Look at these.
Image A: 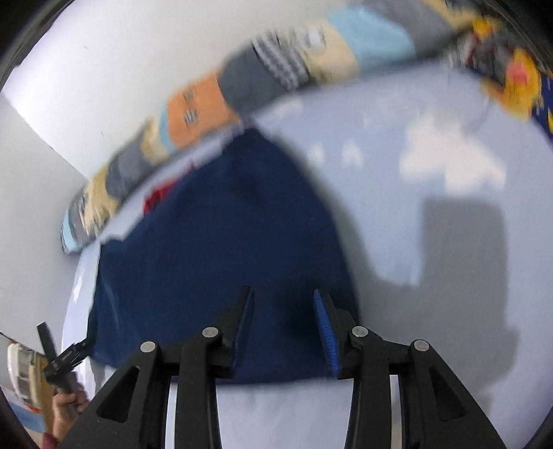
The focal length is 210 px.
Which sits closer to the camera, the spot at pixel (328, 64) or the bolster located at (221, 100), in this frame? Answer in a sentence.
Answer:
The spot at pixel (328, 64) is the nearer one.
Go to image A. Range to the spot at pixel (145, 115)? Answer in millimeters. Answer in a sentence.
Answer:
It's about 732 mm away.
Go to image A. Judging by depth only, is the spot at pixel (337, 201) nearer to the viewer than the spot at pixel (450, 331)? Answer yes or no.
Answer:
No
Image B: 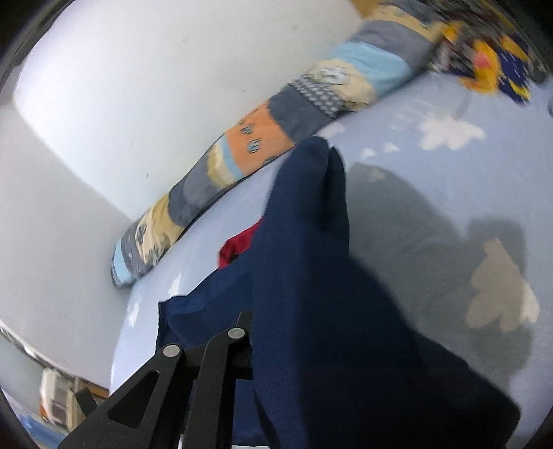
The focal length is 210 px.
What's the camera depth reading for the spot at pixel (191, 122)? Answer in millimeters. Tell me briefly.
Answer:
Looks like 888 mm.
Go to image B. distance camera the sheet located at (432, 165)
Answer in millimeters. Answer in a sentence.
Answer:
The camera is 232 mm from the sheet located at (432, 165).
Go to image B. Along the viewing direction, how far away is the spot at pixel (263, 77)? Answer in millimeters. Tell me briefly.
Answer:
801 mm or so.
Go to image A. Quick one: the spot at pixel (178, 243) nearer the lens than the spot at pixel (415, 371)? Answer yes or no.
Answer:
No
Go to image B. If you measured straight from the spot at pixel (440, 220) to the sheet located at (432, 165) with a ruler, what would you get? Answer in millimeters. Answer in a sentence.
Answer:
It comes to 97 mm.
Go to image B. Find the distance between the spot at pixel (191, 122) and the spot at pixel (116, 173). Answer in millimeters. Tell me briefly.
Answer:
575 mm or so.
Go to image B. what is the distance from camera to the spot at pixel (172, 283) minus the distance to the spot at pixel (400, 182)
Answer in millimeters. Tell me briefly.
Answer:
Something like 303 mm.
